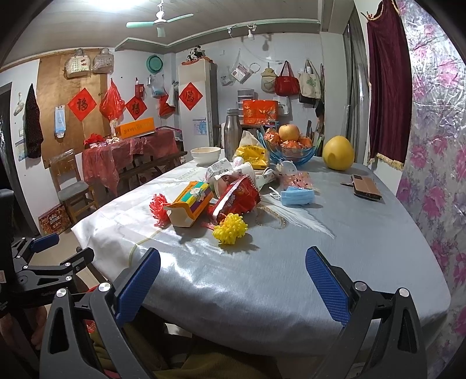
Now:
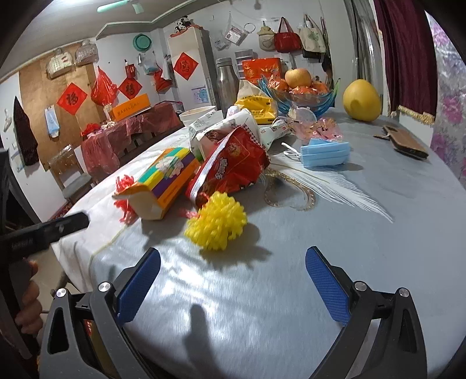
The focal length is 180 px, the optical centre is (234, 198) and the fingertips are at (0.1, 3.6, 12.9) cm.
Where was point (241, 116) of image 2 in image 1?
[246, 168]
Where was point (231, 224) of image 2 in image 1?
[240, 229]
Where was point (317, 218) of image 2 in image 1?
[286, 233]
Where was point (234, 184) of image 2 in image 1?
[238, 211]
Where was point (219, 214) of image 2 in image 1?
[234, 223]
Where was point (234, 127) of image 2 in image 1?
[240, 175]
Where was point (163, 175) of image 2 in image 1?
[195, 199]
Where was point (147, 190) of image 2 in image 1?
[187, 207]
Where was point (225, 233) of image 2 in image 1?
[236, 234]
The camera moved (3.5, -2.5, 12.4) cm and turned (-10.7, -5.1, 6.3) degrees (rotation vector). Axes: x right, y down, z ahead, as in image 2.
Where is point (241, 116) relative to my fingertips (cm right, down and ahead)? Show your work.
In image 1: (246, 168)
Lens distortion: too large to triangulate
Depth by eye ≈ 23.6 cm
Right of the camera ≈ 1.1 cm
Down from the camera ≈ -11.6 cm
From the fingertips = (right, down, depth) − fingertips = (1.1, -11.6, 23.6) − (0.1, 3.6, 12.9) = (1.0, -15.2, 10.7) cm
Between the fingers? no
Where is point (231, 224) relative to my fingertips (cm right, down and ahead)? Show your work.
In image 1: (240, 229)
Lens distortion: small
Corrected for the turn = (240, 229) rotated by (10.7, 5.1, -6.3) degrees = (257, 194)
Shift in y = 194 − 224 = -30 px
Pixels from centre = 194 − 198 = -4 px
Depth = (focal length × move down − pixels from centre × move ahead) / shift = (180 × (-2.5) − (-4) × 12.4) / (-30) = (-450 − (-49.6)) / (-30) = -400.4 / (-30) = 13.3 cm
Right of the camera = (x − centre x) × depth / focal length = (231 − 234) × 13.3 / 180 = -0.2 cm
Down from the camera = (y − centre y) × depth / focal length = (224 − 198) × 13.3 / 180 = 1.9 cm
From the fingertips = (right, down, depth) − fingertips = (-0.2, 1.9, 13.3) − (0.1, 3.6, 12.9) = (-0.3, -1.7, 0.4) cm
Between the fingers? maybe
